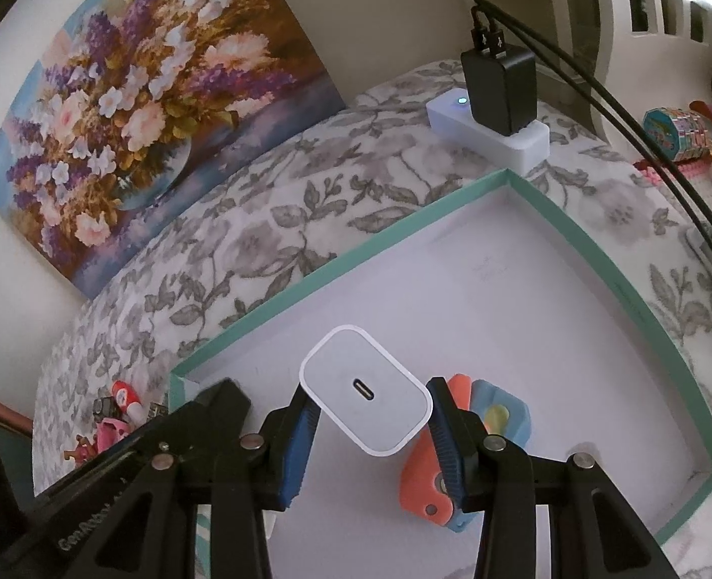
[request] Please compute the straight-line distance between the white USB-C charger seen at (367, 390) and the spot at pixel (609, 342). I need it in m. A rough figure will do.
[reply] About 0.14m, straight-line.
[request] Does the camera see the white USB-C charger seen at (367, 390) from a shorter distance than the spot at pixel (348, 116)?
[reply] yes
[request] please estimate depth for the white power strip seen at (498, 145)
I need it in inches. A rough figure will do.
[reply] I'd say 8in.
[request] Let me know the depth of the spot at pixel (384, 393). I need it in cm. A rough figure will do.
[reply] Depth: 9cm.
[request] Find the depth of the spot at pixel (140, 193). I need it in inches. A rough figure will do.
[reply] It's roughly 14in from the lens.
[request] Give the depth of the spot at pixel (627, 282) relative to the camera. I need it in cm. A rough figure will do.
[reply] It's about 11cm away.
